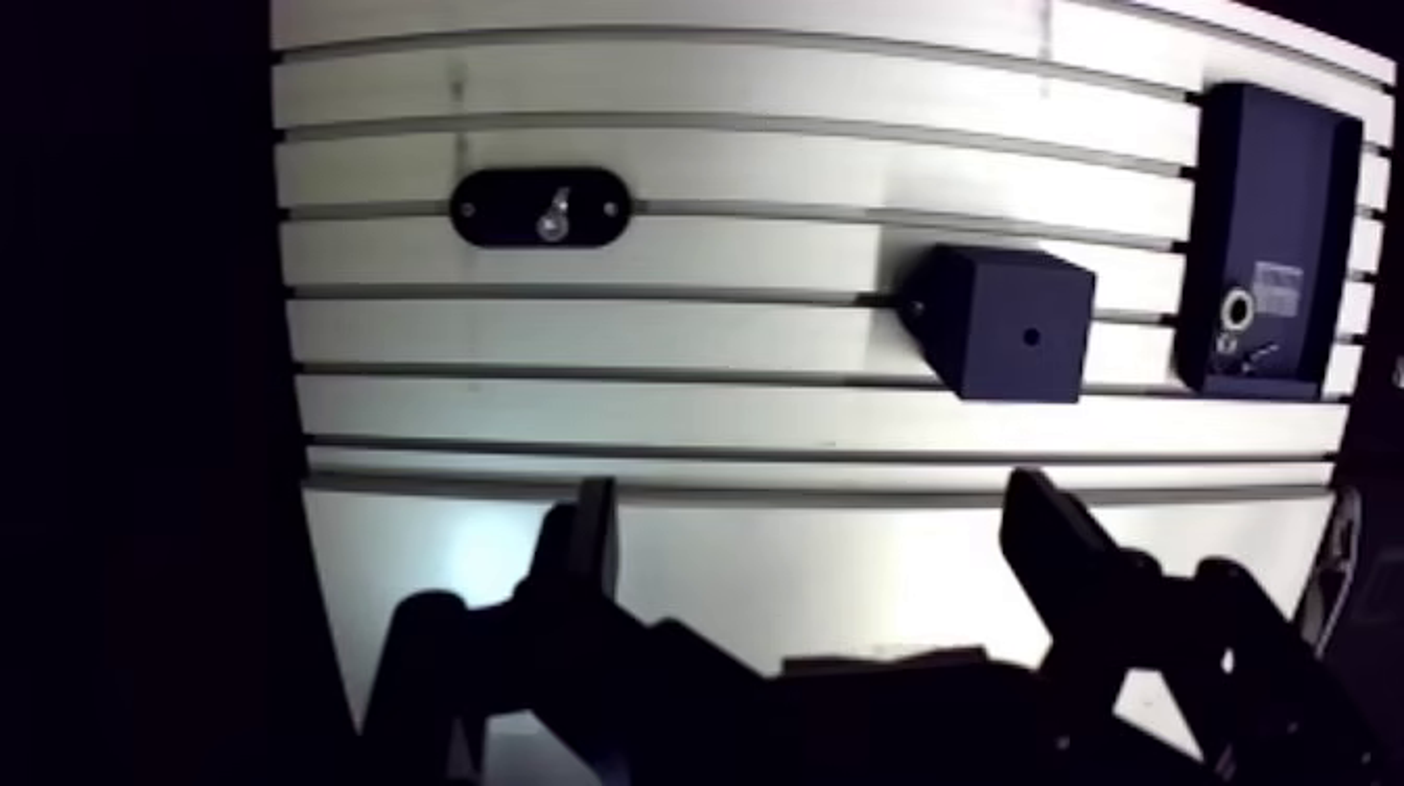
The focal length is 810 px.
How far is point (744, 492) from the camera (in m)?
0.506
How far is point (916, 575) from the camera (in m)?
0.517
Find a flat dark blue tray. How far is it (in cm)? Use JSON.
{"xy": [1269, 207], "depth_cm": 42.6}
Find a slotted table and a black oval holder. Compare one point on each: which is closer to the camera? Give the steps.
Slotted table: pixel (690, 398), depth ≈ 48.7 cm
Black oval holder: pixel (537, 207), depth ≈ 43.6 cm
Comparison: 43.6 < 48.7
Closer: black oval holder
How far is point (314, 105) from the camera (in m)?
0.428
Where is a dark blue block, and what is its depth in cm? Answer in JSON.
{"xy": [1010, 325], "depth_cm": 39.5}
